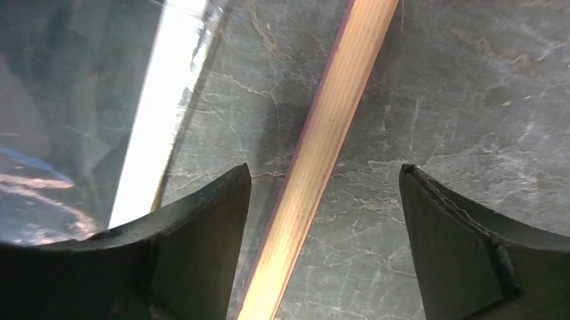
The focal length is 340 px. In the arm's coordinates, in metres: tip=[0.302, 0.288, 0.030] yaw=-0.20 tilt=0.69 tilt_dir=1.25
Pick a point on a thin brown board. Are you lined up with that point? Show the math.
Thin brown board: at (337, 116)
Spot straight below the gripper: (324, 171)
Error right in the image ~ 0.006 m
Error up in the image ~ 0.025 m
Image right, in the arm's axes = (cos(yaw), sin(yaw)) = (cos(-0.20), sin(-0.20)) = (0.980, -0.199)
Image up, in the arm's axes = (-sin(yaw), cos(yaw)) = (0.199, 0.980)
Move = error right * image right + error up * image up = 0.006 * (0.980, -0.199) + 0.025 * (0.199, 0.980) = (0.011, 0.023) m
Target = tip + move = (0.302, 0.288) + (0.011, 0.023) = (0.313, 0.311) m
Length of the move = sqrt(0.011**2 + 0.023**2) = 0.025 m
Lined up (within 0.02 m)? 0.025 >= 0.02, so no
